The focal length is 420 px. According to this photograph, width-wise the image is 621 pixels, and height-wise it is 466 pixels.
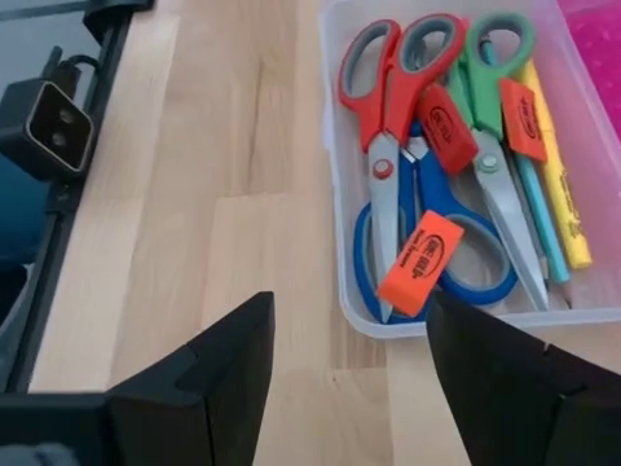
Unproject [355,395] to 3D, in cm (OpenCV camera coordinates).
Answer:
(2.0, 7.4, 19.1)

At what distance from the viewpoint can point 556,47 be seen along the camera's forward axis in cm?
22.4

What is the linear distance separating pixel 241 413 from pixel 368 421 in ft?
0.421

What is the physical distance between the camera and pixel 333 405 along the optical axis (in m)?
0.190

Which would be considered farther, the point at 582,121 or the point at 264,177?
the point at 264,177

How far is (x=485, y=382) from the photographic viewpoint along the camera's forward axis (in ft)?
0.254

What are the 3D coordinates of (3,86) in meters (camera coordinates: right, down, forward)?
(-1.181, -0.565, 1.599)

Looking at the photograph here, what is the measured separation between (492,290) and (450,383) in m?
0.110

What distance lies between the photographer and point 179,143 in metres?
0.274

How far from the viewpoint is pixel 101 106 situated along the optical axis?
0.982ft

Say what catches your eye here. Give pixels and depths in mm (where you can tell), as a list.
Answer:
- orange erasers [419,263]: 189 mm
- clear box [339,233]

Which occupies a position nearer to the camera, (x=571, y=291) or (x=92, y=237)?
(x=571, y=291)

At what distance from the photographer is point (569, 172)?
214 mm

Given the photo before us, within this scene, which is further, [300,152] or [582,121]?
[300,152]

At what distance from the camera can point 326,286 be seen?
216 millimetres

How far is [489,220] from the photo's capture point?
21.6 cm

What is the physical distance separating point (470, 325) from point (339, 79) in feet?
0.696

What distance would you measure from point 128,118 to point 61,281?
12.0 centimetres
